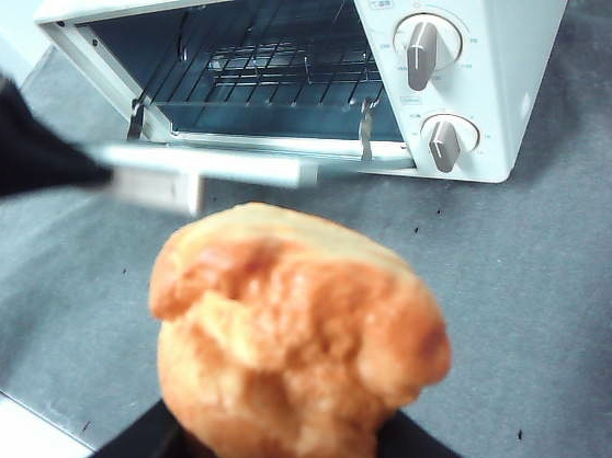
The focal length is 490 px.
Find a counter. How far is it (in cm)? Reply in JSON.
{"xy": [524, 285], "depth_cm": 33.4}
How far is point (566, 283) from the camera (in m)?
0.324
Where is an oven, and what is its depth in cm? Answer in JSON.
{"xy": [502, 99], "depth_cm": 28.7}
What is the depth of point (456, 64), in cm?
27.0
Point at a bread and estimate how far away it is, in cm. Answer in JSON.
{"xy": [294, 351], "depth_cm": 7.6}
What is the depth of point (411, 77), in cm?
27.0
